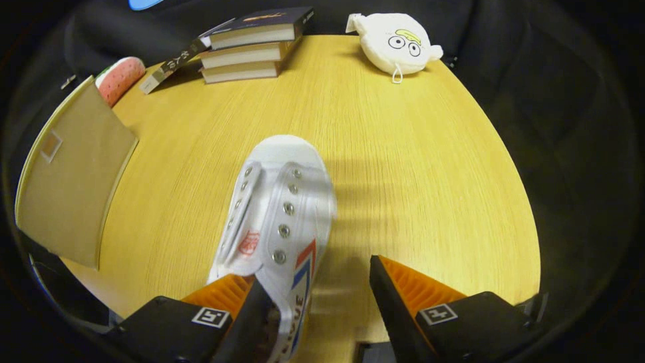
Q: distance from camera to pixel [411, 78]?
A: Roughly 13.3 in.
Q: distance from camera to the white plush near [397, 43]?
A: Roughly 11.3 in.
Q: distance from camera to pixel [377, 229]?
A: Roughly 7.7 in.
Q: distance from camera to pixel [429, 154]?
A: Roughly 9.4 in.
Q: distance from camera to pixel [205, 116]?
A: Roughly 12.4 in.
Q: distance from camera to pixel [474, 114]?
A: Roughly 10.9 in.
